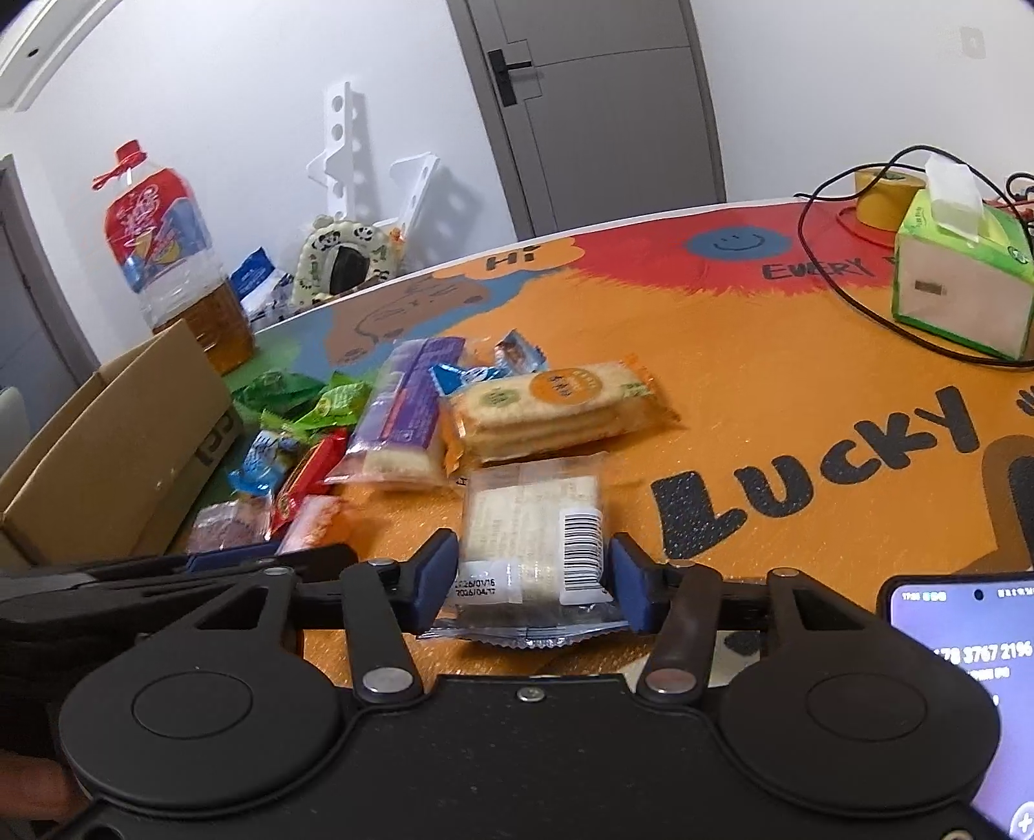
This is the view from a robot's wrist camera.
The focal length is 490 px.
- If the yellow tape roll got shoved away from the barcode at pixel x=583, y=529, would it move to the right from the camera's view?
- yes
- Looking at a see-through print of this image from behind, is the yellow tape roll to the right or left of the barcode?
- left
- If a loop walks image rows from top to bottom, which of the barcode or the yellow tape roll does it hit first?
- the yellow tape roll
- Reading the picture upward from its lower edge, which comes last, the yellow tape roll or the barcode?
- the yellow tape roll
